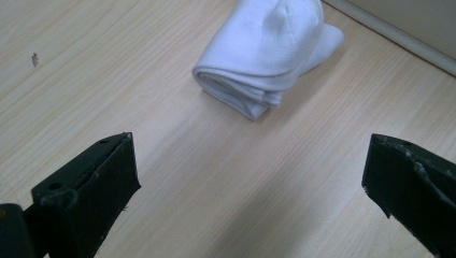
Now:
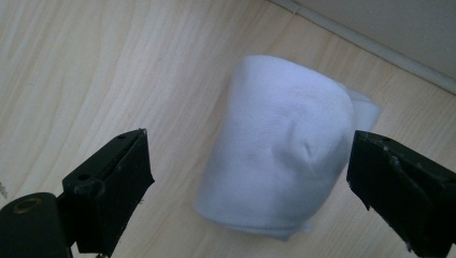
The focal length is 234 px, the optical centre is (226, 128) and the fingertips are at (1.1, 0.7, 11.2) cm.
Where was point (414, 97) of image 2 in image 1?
[371, 44]
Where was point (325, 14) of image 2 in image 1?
out of view
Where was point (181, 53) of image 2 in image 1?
out of view
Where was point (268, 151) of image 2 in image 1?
[259, 21]
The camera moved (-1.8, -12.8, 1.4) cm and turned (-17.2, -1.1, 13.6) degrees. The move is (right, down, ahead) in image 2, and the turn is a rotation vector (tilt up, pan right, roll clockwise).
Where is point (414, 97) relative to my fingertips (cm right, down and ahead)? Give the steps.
Same point in image 1: (371, 44)
Lens distortion: small
Without the rotation = (371, 44) rotated by (17.2, 1.1, -13.6) degrees = (370, -92)
Shift in y = -92 - 97 = -189 px
Pixels from centre = -92 - 128 = -220 px
Depth = (focal length * move down - pixels from centre * move ahead) / shift = (234 * (-12.8) - (-220) * 1.4) / (-189) = (-2995.2 - (-308)) / (-189) = -2687.2 / (-189) = 14.2 cm
Right of the camera: about 11.6 cm
Down from the camera: about -1.9 cm
From the fingertips = (right, down, depth) - fingertips = (11.6, -1.9, 14.2) - (1.1, 0.7, 11.2) = (10.5, -2.6, 3.0) cm
Is that point where the fingertips would close? no
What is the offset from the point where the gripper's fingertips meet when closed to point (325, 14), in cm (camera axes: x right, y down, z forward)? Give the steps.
Same point in image 1: out of view, so can't triangulate
Depth: about 13.7 cm
Right of the camera = (x - centre x) * depth / focal length = (325 - 226) * 13.7 / 234 = 5.8 cm
Down from the camera = (y - centre y) * depth / focal length = (14 - 128) * 13.7 / 234 = -6.7 cm
From the fingertips = (right, down, depth) - fingertips = (5.8, -6.7, 13.7) - (1.1, 0.7, 11.2) = (4.7, -7.4, 2.5) cm
Is that point where the fingertips would close? no
